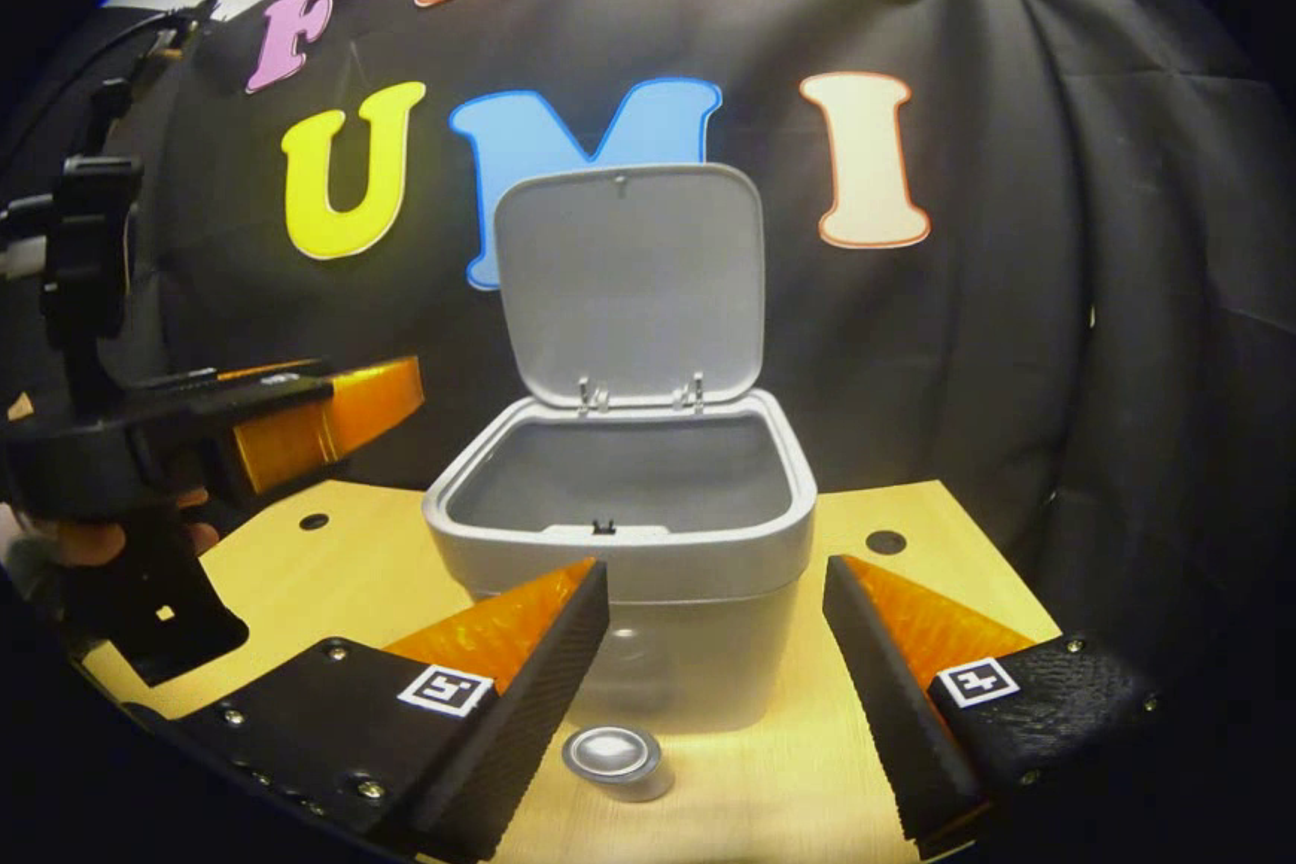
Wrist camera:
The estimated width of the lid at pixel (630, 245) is 0.190 m.
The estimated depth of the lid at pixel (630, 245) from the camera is 0.317 m.
